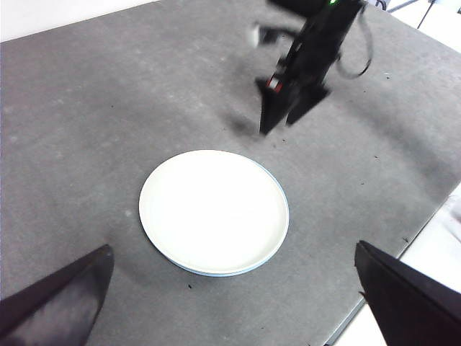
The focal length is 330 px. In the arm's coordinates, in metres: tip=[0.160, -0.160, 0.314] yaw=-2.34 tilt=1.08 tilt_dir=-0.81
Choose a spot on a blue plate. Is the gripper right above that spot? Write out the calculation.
Blue plate: pixel (282, 198)
Spot straight below the gripper: below the picture
Gap right in the picture ≈ 0.092 m
Gap up in the picture ≈ 0.237 m
Picture right, in the arm's axes = (cos(yaw), sin(yaw)) = (cos(-2.34), sin(-2.34)) = (-0.696, -0.718)
Picture up, in the arm's axes = (-sin(yaw), cos(yaw)) = (0.718, -0.696)
Move = gap right * picture right + gap up * picture up = 0.092 * (-0.696, -0.718) + 0.237 * (0.718, -0.696) = (0.106, -0.231) m
Target = tip + move = (0.160, -0.160) + (0.106, -0.231) = (0.266, -0.391) m
Length of the move = sqrt(0.106^2 + (-0.231)^2) = 0.254 m
Lined up (within 0.02 m)? 0.254 >= 0.02, so no
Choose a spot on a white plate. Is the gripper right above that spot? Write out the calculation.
White plate: pixel (214, 210)
Spot straight below the gripper: below the picture
Gap right in the picture ≈ -0.009 m
Gap up in the picture ≈ 0.215 m
Picture right, in the arm's axes = (cos(yaw), sin(yaw)) = (cos(-2.34), sin(-2.34)) = (-0.696, -0.718)
Picture up, in the arm's axes = (-sin(yaw), cos(yaw)) = (0.718, -0.696)
Move = gap right * picture right + gap up * picture up = -0.009 * (-0.696, -0.718) + 0.215 * (0.718, -0.696) = (0.161, -0.143) m
Target = tip + move = (0.160, -0.160) + (0.161, -0.143) = (0.321, -0.303) m
Length of the move = sqrt(0.161^2 + (-0.143)^2) = 0.215 m
Lined up (within 0.02 m)? 0.215 >= 0.02, so no
